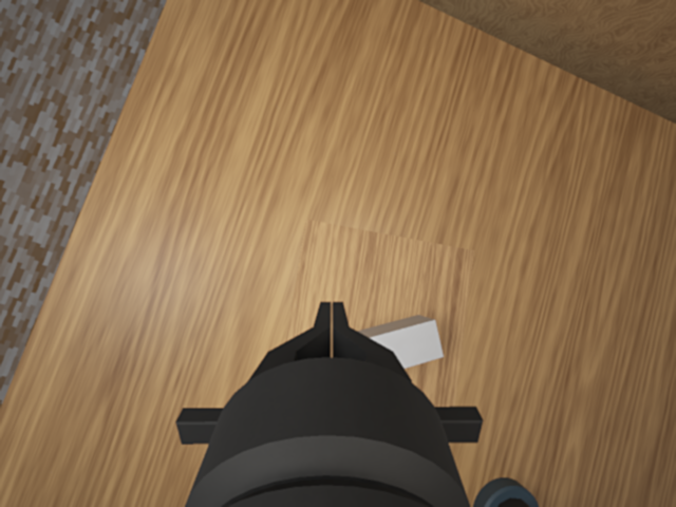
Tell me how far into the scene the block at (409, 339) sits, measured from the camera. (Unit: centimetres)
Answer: That's 38.9cm.
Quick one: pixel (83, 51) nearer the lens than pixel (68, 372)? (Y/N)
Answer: N
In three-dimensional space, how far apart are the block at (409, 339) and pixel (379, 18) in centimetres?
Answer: Around 43.5cm, point to point.
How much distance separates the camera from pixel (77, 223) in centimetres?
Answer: Depth: 37.8cm.
